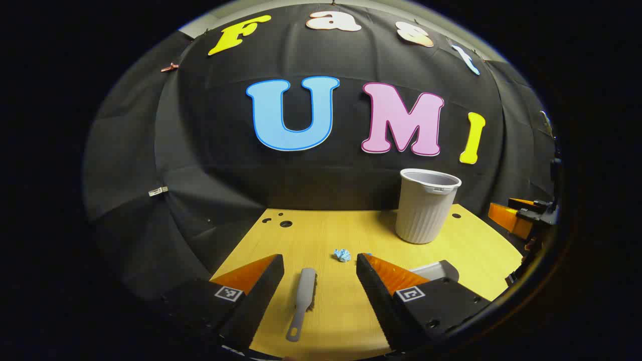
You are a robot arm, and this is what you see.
At what distance from the camera does the surface at (189, 222) appear?
About 531 mm
At what distance from the camera does the surface at (336, 268) appear?
About 404 mm
At what distance from the camera does the surface at (255, 118) appear?
About 486 mm
At what distance from the camera does the surface at (446, 238) appear?
About 452 mm
At what distance from the camera does the surface at (248, 164) appear?
About 576 mm
